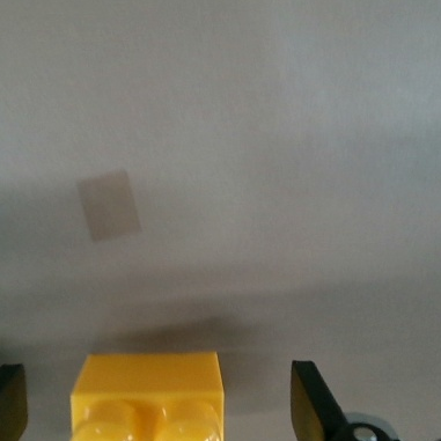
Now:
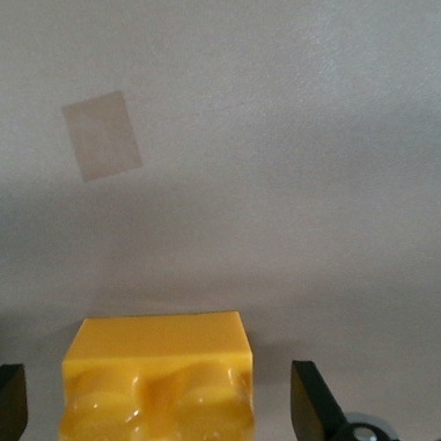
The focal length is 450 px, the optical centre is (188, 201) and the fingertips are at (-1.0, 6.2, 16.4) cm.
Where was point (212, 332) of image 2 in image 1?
[192, 373]
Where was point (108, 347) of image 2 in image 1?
[107, 383]
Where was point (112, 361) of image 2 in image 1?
[111, 395]
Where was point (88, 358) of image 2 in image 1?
[91, 392]
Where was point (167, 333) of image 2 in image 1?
[156, 372]
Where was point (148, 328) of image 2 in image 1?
[141, 365]
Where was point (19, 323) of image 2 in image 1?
[34, 355]
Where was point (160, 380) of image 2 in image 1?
[149, 410]
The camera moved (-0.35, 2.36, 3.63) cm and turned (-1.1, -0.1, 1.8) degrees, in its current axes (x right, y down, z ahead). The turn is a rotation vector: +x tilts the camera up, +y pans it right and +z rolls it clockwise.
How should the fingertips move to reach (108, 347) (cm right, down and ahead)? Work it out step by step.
Match in image 1: (107, 383)
Lens distortion: small
Without the rotation = (107, 383) rotated by (1.1, 0.1, -1.8) degrees = (114, 375)
Shift in y = 375 - 347 = 28 px
Pixels from centre = 375 - 201 = 174 px
Depth = (focal length * move down - pixels from centre * move ahead) / shift = (450 * 2.36 - 174 * 3.63) / 28 = (1062 - 631.62) / 28 = 430.38 / 28 = 15.4 cm
Right of the camera = (x - centre x) * depth / focal length = (108 - 188) * 15.4 / 450 = -2.7 cm
Down from the camera = (y - centre y) * depth / focal length = (347 - 201) * 15.4 / 450 = 5.0 cm
From the fingertips = (right, down, depth) - fingertips = (-2.7, 5.0, 15.4) - (-1.0, 6.2, 16.4) = (-1.7, -1.2, -1.0) cm
Between the fingers? maybe
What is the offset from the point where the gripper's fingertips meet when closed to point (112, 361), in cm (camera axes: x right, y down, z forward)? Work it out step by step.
Match in image 1: (111, 395)
Lens distortion: small
Without the rotation = (111, 395) rotated by (1.1, 0.1, -1.8) degrees = (118, 387)
Shift in y = 387 - 361 = 26 px
Pixels from centre = 387 - 201 = 186 px
Depth = (focal length * move down - pixels from centre * move ahead) / shift = (450 * 2.36 - 186 * 3.63) / 26 = (1062 - 675.18) / 26 = 386.82 / 26 = 14.9 cm
Right of the camera = (x - centre x) * depth / focal length = (112 - 188) * 14.9 / 450 = -2.5 cm
Down from the camera = (y - centre y) * depth / focal length = (361 - 201) * 14.9 / 450 = 5.3 cm
From the fingertips = (right, down, depth) - fingertips = (-2.5, 5.3, 14.9) - (-1.0, 6.2, 16.4) = (-1.5, -0.9, -1.5) cm
Between the fingers? maybe
